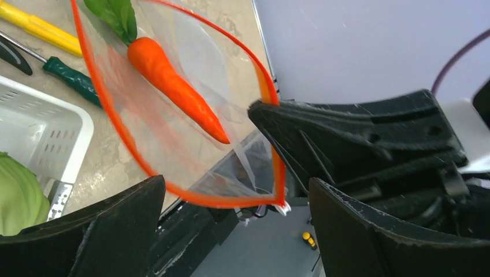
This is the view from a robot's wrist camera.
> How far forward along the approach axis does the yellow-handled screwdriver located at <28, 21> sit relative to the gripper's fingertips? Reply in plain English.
The along-axis distance from the fingertips to the yellow-handled screwdriver located at <28, 21> works out to 6.6 in.
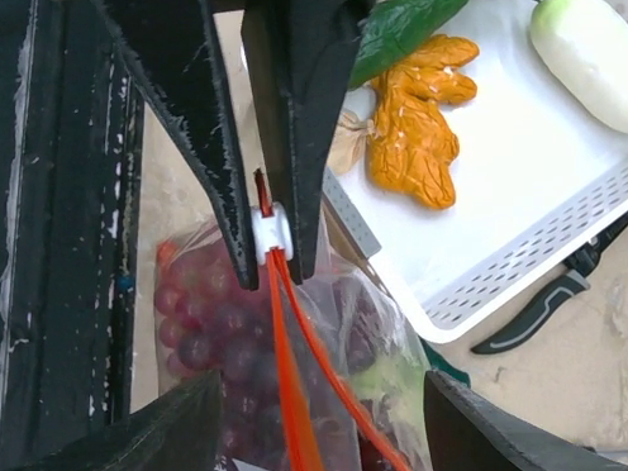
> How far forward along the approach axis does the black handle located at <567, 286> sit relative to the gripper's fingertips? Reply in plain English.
The along-axis distance from the fingertips to the black handle located at <567, 286> works out to 7.6 in.
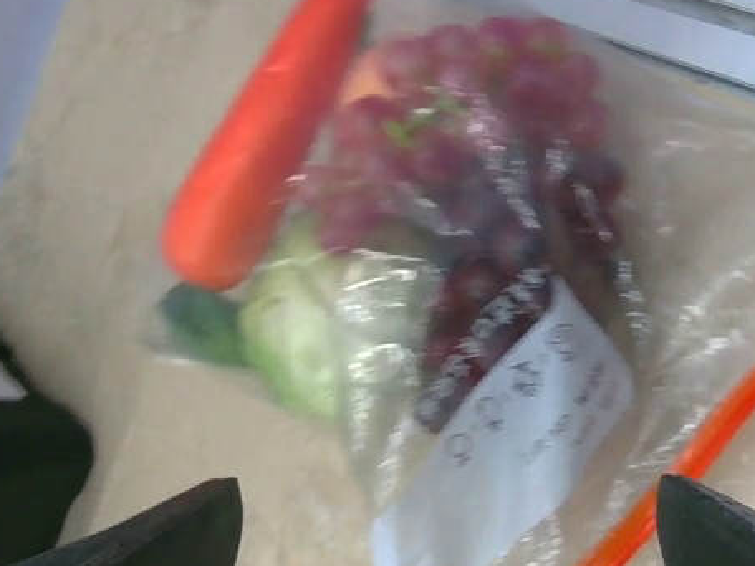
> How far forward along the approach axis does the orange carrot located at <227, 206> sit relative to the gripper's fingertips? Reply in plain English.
The along-axis distance from the fingertips to the orange carrot located at <227, 206> works out to 6.4 in.
